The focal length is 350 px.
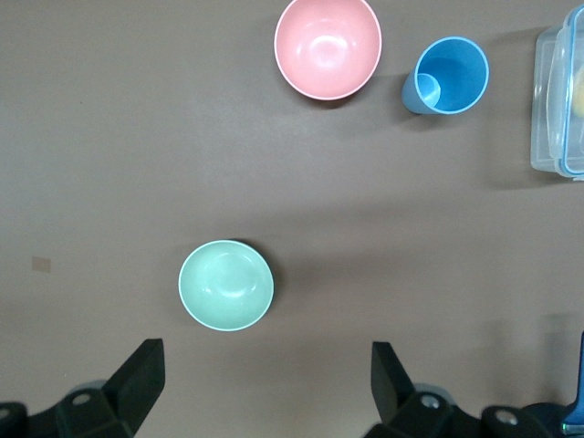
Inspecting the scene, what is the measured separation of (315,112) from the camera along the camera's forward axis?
1.655 feet

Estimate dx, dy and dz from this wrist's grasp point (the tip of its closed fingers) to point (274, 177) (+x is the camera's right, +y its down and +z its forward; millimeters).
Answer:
(-19, -123, 358)

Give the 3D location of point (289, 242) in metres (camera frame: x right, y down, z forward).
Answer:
(-0.007, 0.033, 0.538)

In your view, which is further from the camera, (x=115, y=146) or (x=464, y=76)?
(x=115, y=146)

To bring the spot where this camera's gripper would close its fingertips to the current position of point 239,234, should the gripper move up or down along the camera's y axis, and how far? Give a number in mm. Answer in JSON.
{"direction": "up", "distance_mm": 39}

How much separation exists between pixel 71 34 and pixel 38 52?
2.19 inches

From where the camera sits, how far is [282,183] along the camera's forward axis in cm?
52.3

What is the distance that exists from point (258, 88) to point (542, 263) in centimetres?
49.8

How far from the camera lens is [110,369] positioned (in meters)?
0.582

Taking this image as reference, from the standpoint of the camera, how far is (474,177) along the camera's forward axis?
51.3cm

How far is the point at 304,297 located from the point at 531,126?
0.413m

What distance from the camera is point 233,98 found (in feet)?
1.655

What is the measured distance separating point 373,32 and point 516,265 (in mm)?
397

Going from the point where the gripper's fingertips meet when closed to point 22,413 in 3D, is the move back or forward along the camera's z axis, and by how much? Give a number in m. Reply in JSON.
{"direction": "back", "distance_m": 0.057}

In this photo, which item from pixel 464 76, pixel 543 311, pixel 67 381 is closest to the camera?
pixel 464 76

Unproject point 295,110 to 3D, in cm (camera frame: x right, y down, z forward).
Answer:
(0.1, -15.7, 50.5)

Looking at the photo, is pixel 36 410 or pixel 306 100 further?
pixel 36 410

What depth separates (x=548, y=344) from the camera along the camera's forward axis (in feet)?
1.813

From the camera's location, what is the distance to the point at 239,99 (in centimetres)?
50.5

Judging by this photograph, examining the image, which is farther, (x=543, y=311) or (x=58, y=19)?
(x=543, y=311)

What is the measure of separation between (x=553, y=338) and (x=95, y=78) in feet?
2.624

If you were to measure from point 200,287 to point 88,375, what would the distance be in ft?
0.851

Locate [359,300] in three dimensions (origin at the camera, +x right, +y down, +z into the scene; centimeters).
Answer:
(10.1, 12.5, 54.9)

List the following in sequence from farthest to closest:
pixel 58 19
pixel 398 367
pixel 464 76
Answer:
pixel 58 19
pixel 464 76
pixel 398 367

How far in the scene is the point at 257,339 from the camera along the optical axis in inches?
22.33

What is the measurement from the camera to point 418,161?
20.13 inches

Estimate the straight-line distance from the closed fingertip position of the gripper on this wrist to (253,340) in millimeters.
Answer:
429
